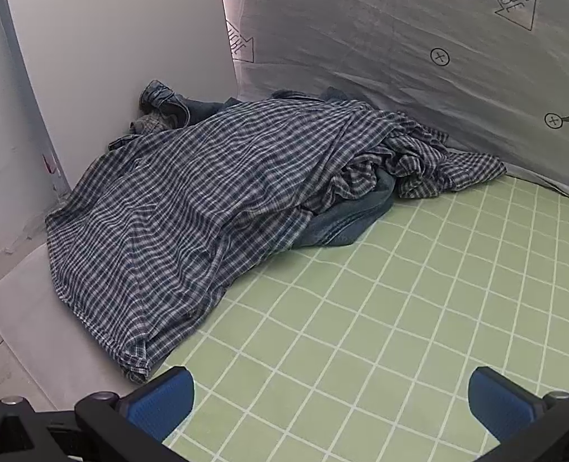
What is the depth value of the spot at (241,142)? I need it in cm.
51.2 centimetres
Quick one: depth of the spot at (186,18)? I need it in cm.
66.7 centimetres
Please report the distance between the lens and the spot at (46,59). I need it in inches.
19.7 inches
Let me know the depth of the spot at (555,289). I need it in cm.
41.9 centimetres
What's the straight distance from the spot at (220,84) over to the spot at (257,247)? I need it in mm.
442 millimetres
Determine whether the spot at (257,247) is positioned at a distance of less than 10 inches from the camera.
No
